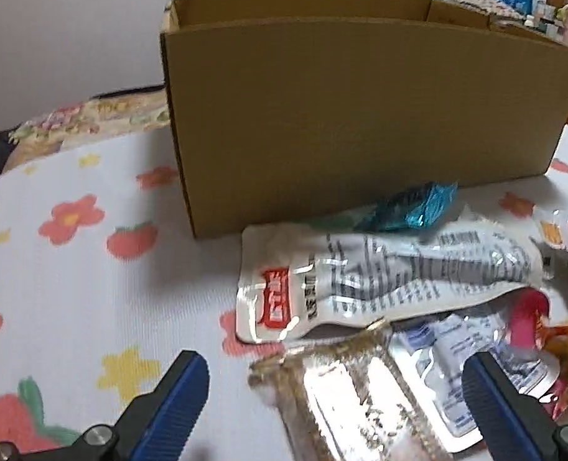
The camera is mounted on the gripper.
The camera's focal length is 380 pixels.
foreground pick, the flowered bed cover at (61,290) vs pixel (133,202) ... The flowered bed cover at (61,290)
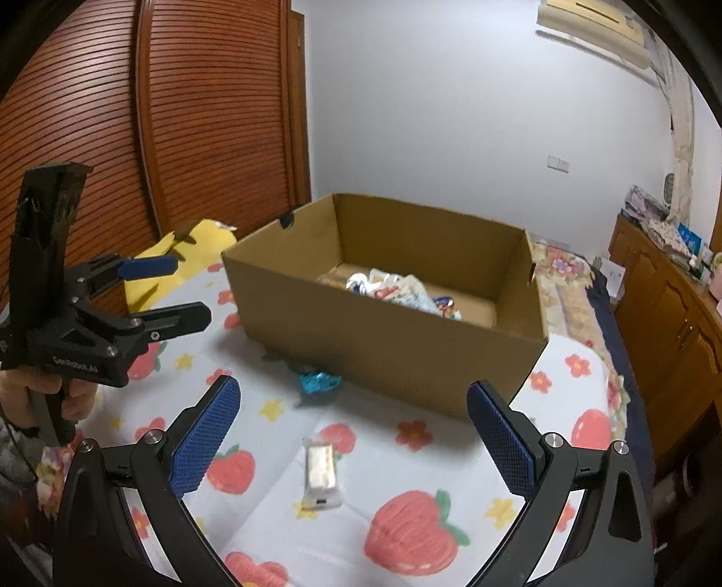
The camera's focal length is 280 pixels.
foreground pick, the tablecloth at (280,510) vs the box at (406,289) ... The tablecloth
